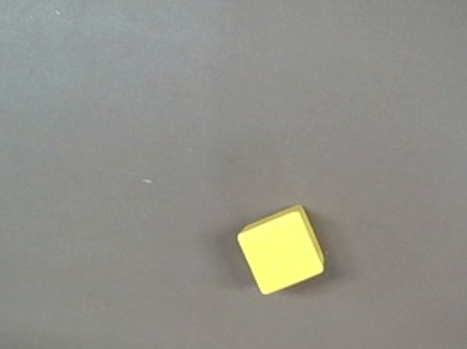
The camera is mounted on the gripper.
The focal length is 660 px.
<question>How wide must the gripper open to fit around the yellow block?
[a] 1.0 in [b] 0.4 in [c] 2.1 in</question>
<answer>c</answer>
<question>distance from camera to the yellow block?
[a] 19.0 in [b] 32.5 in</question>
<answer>a</answer>
